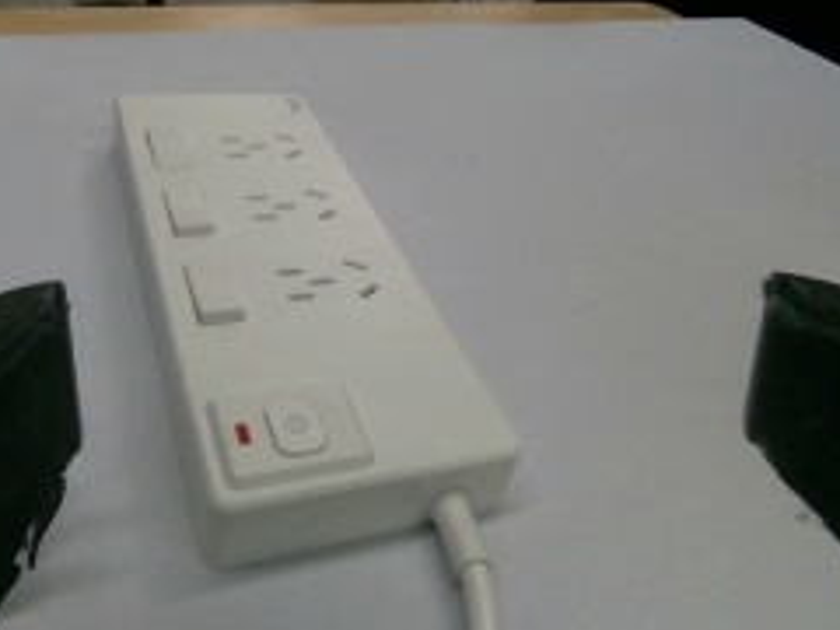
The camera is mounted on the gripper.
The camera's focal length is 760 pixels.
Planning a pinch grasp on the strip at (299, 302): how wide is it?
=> Somewhere near 0.087 m.
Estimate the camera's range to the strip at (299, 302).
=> Somewhere near 0.239 m.
